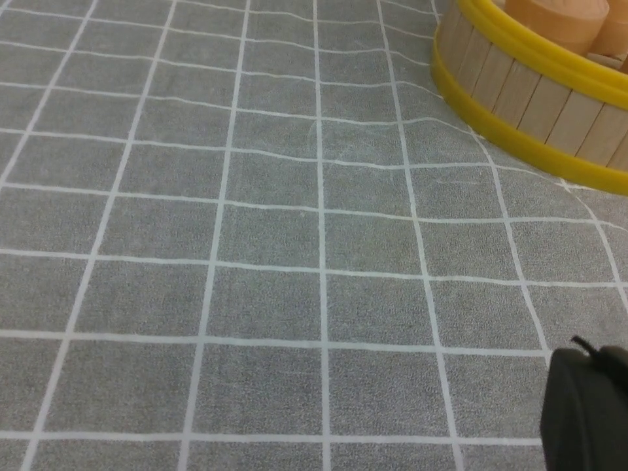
Of the point at x=43, y=222 and the point at x=120, y=115, the one nearer the lens is the point at x=43, y=222.
From the point at x=375, y=260 to the point at x=216, y=99 it is 0.140 meters.
From the lens, the point at x=74, y=311 is about 0.232 meters away.
The distance from the camera to the point at x=216, y=99 is 0.340 meters.
From the viewpoint of this photo, the point at x=609, y=190 is 0.328 meters away.
